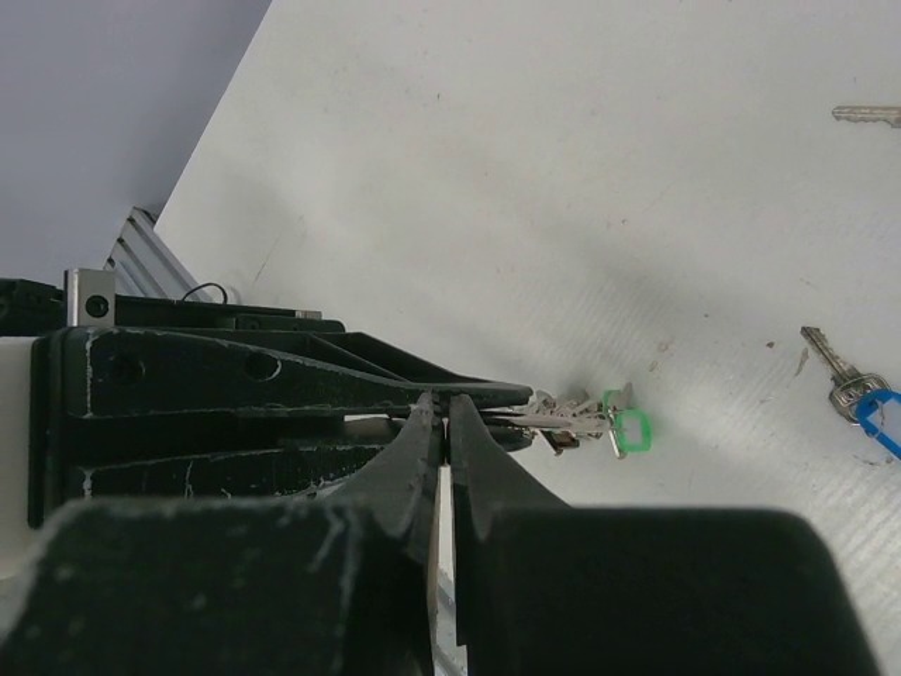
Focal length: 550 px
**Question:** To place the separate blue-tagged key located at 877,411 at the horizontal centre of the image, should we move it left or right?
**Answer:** left

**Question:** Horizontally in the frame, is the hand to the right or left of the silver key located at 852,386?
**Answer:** left

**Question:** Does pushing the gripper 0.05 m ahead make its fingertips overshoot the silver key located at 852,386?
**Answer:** No

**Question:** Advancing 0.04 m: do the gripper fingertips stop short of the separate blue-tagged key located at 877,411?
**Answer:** Yes

